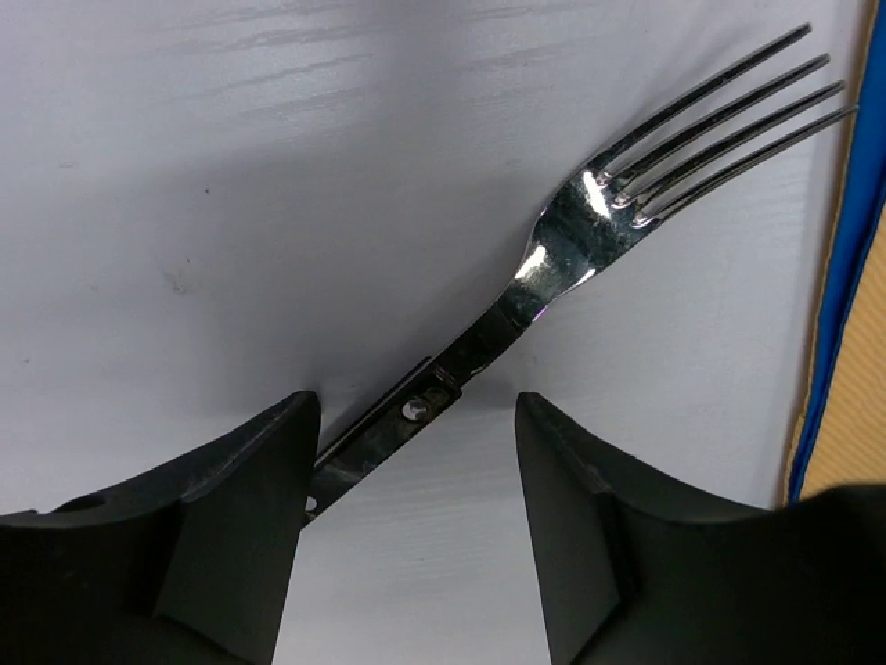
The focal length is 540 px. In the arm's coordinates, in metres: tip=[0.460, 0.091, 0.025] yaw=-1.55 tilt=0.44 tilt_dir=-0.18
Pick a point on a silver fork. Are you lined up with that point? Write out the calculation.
Silver fork: pixel (607, 207)
Where the gripper would land: (417, 402)
Offset right in the image ≈ 0.043 m
Offset up in the image ≈ 0.055 m
Image right, in the arm's axes = (cos(yaw), sin(yaw)) = (cos(-1.55), sin(-1.55)) = (0.021, -1.000)
Image up, in the arm's axes = (-sin(yaw), cos(yaw)) = (1.000, 0.021)
Move = offset right × image right + offset up × image up = 0.043 × (0.021, -1.000) + 0.055 × (1.000, 0.021) = (0.056, -0.042) m
Target = tip + move = (0.460, 0.091) + (0.056, -0.042) = (0.516, 0.049) m
Distance to move = √(0.056² + (-0.042)²) = 0.070 m
Lined up (within 0.02 m)? 0.070 ≥ 0.02, so no
